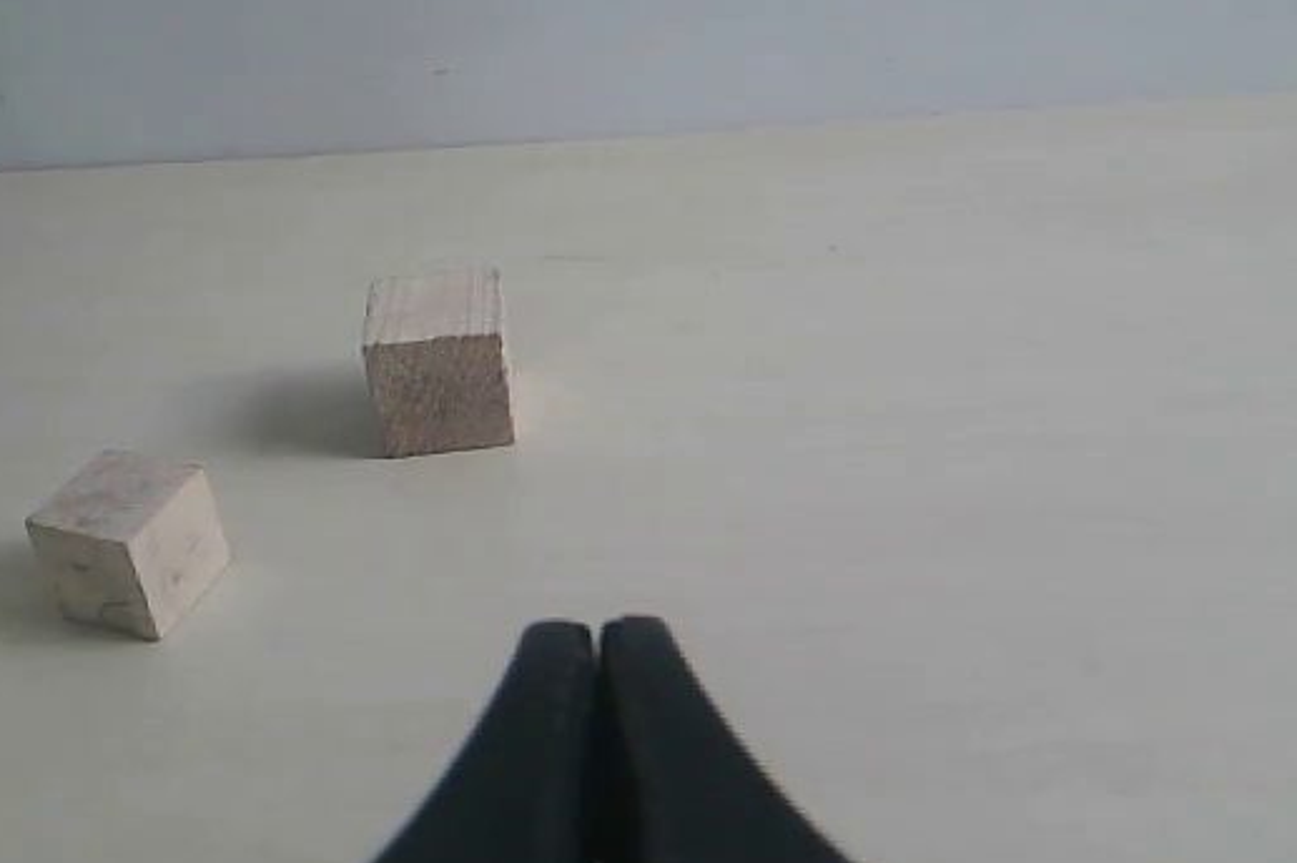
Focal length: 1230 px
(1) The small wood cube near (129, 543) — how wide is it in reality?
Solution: 6.0 cm
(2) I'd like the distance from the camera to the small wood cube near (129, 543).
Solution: 36.4 cm
